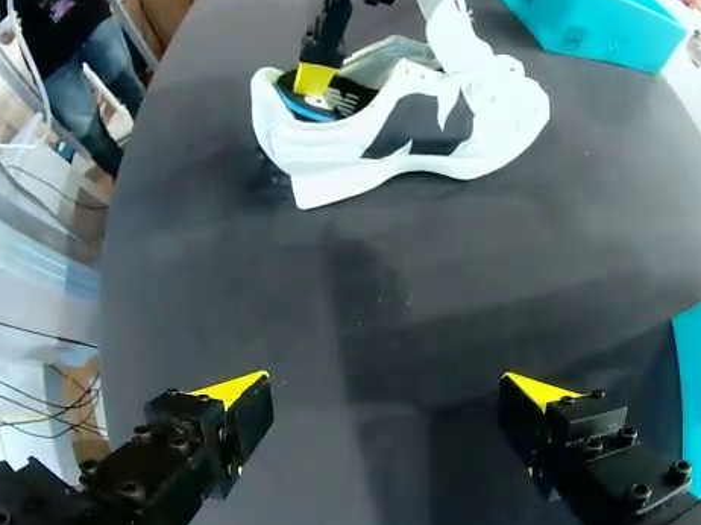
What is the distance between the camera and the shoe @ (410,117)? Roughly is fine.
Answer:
314mm
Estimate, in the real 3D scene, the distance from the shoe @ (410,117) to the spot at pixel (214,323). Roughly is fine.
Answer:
287mm
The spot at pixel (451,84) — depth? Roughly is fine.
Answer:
206mm
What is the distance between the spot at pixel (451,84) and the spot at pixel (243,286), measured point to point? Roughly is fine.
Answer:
245mm
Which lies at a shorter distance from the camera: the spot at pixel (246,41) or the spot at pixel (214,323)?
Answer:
The spot at pixel (214,323)
